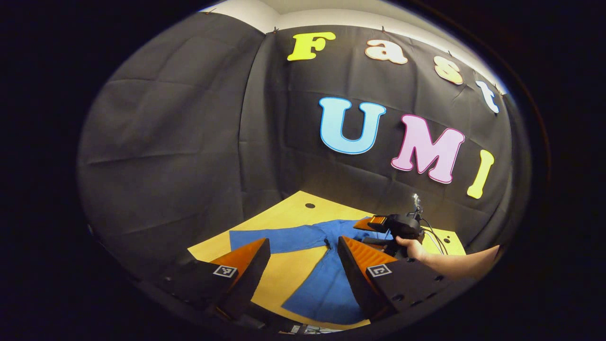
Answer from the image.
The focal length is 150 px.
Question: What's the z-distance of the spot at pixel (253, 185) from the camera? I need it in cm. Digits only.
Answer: 88.6

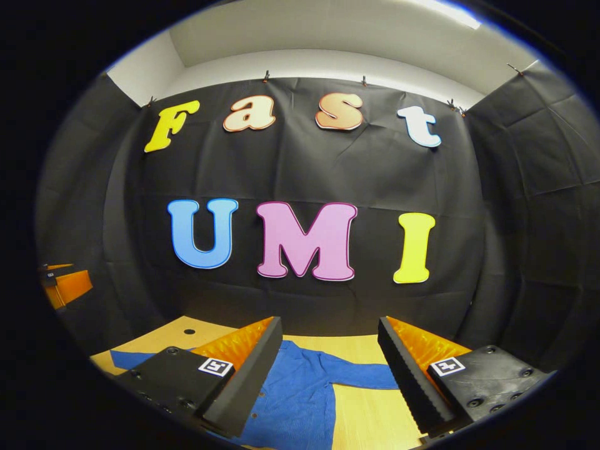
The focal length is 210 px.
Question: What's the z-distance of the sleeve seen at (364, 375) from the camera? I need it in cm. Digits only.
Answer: 42.8

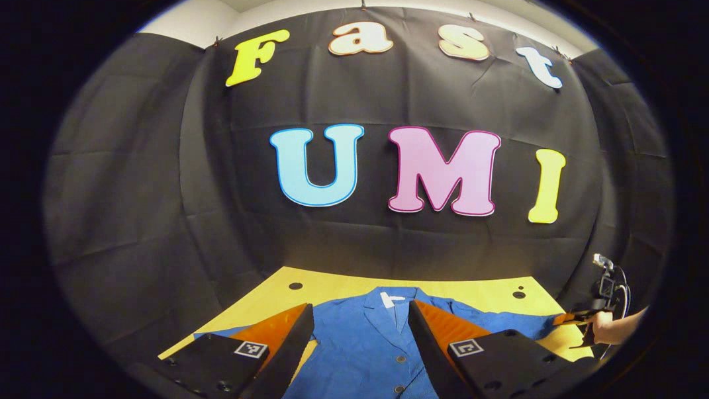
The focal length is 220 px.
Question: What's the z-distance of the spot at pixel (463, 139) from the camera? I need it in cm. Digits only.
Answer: 54.2

